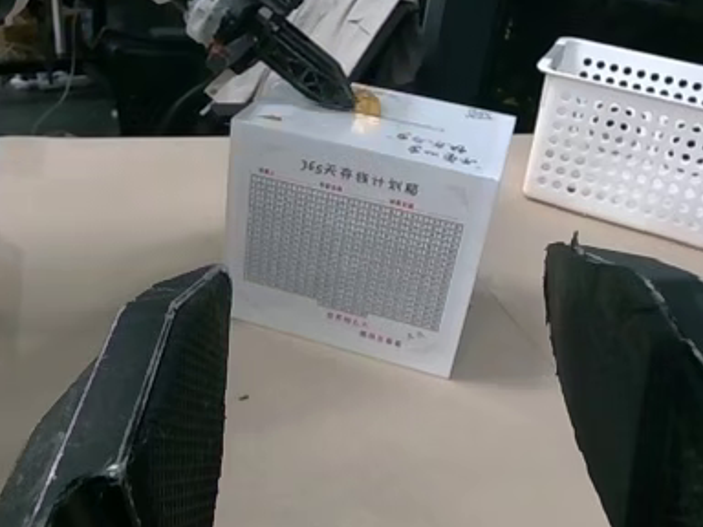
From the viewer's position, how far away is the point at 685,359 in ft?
0.228

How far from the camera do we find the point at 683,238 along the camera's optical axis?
66.9cm

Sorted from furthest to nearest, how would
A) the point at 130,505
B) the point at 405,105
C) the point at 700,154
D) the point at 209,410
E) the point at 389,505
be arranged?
the point at 700,154 > the point at 405,105 > the point at 389,505 > the point at 209,410 > the point at 130,505

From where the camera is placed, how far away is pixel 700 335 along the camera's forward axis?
0.070 metres

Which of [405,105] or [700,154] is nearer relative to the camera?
[405,105]

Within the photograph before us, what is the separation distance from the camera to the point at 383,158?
1.377 feet

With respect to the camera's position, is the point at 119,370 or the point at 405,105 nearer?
the point at 119,370

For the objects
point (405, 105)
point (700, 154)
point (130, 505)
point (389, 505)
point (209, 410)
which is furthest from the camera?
point (700, 154)

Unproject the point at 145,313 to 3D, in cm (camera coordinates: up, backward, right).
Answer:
(-0.5, -7.7, -2.2)

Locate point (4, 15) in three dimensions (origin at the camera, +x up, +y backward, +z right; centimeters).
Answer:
(12.6, -35.1, -17.6)

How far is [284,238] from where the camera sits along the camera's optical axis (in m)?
0.459

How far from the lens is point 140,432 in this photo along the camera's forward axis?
0.208 feet

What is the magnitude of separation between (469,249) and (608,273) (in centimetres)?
34.0

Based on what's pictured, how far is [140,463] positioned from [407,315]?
392mm

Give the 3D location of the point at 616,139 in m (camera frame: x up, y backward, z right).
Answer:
(0.111, -0.654, 0.236)

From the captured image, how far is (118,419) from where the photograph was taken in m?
0.064

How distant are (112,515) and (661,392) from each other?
5.3 cm

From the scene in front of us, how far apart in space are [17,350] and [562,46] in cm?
60.6

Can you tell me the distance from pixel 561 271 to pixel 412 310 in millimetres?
348

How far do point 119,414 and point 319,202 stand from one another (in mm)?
380

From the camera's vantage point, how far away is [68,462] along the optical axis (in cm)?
6.1

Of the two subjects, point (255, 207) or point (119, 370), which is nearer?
point (119, 370)

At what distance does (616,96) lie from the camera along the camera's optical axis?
63.4 centimetres
